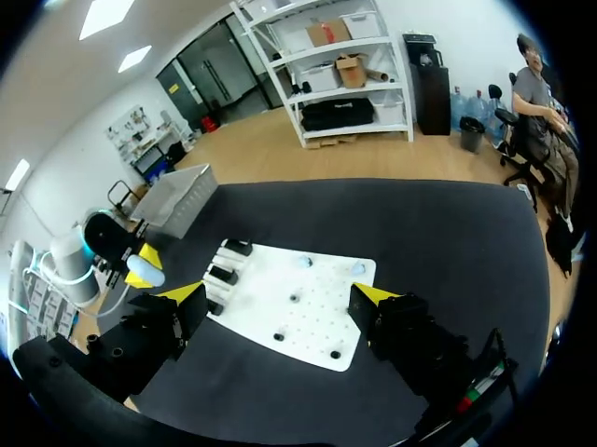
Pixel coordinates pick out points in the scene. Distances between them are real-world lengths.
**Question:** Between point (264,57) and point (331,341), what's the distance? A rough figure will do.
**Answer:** 2.0 m

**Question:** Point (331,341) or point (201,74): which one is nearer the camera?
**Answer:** point (331,341)

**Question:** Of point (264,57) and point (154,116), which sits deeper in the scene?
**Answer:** point (154,116)

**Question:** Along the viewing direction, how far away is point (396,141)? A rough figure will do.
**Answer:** 1.6 m

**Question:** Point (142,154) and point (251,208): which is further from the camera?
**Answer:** point (142,154)

